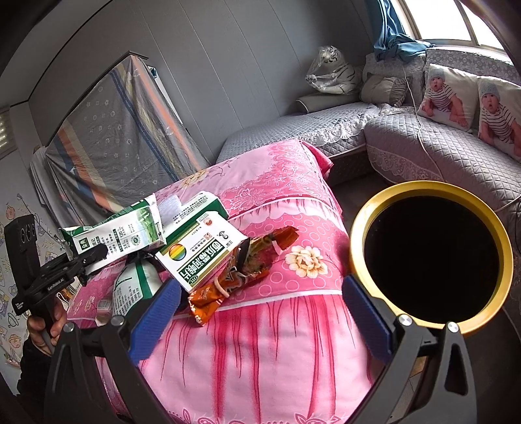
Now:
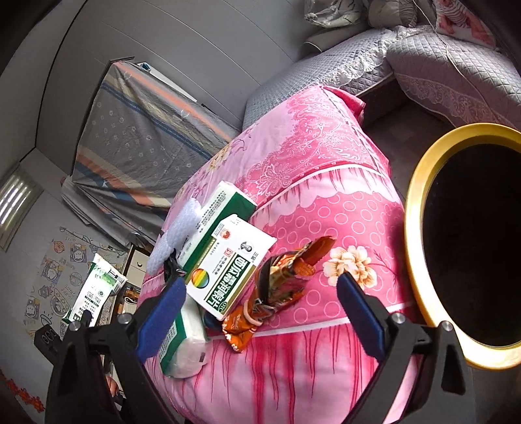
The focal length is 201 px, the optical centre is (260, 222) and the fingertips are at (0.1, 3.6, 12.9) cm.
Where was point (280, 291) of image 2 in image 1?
[255, 260]
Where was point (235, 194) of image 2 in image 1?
[215, 200]
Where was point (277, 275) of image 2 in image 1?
[257, 243]
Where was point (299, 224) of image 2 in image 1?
[267, 229]
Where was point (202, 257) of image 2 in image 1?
[183, 235]
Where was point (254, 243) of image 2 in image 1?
[230, 234]
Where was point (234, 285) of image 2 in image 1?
[208, 263]
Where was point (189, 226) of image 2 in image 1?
[168, 215]
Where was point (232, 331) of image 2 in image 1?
[198, 303]
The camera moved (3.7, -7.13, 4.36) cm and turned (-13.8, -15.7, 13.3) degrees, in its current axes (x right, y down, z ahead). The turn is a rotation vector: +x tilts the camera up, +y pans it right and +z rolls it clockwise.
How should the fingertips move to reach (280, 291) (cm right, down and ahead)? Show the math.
Match in image 1: (255, 260)
Lens distortion: small
With the camera's turn undone = (255, 260) rotated by (13.8, 15.7, -13.3) degrees = (314, 205)
Shift in y = 205 − 291 = -86 px
Pixels from centre = 205 − 222 = -17 px
Depth = (focal length × move down − pixels from centre × move ahead) ÷ shift = (201 × (-7.13) − (-17) × 4.36) ÷ (-86) = (-1433.13 − (-74.12)) ÷ (-86) = -1359.01 ÷ (-86) = 15.8 cm
Right of the camera ≈ 1.7 cm
Down from the camera ≈ 5.7 cm
Offset = (right, down, depth) − fingertips = (1.7, 5.7, 15.8) − (0.1, 3.6, 12.9) = (1.6, 2.1, 2.9) cm
Between the fingers? no
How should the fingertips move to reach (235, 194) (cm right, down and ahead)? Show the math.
Match in image 1: (215, 200)
Lens distortion: small
With the camera's turn undone = (215, 200) rotated by (13.8, 15.7, -13.3) degrees = (260, 155)
Shift in y = 155 − 194 = -39 px
Pixels from centre = 155 − 222 = -67 px
Depth = (focal length × move down − pixels from centre × move ahead) ÷ shift = (201 × (-7.13) − (-67) × 4.36) ÷ (-39) = (-1433.13 − (-292.12)) ÷ (-39) = -1141.01 ÷ (-39) = 29.3 cm
Right of the camera = (x − centre x) × depth ÷ focal length = (235 − 260) × 29.3 ÷ 201 = -3.6 cm
Down from the camera = (y − centre y) × depth ÷ focal length = (194 − 222) × 29.3 ÷ 201 = -4.1 cm
Offset = (right, down, depth) − fingertips = (-3.6, -4.1, 29.3) − (0.1, 3.6, 12.9) = (-3.7, -7.7, 16.4) cm
Between the fingers? no
